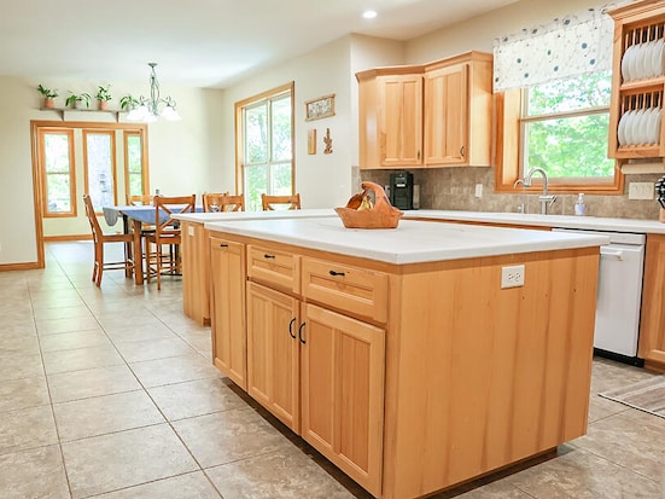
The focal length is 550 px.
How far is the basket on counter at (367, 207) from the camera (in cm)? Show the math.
Edges: (335, 211), (401, 211)
Actual span ≈ 28.6 cm
Span in pixels = 401 - 335 = 66 px
Depth = focal length * actual span / span in pixels = 550 * 28.6 / 66 = 238.3 cm
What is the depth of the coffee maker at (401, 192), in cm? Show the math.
Edges: (401, 171), (401, 210)
Actual span ≈ 38.5 cm
Span in pixels = 210 - 171 = 39 px
Depth = focal length * actual span / span in pixels = 550 * 38.5 / 39 = 542.9 cm
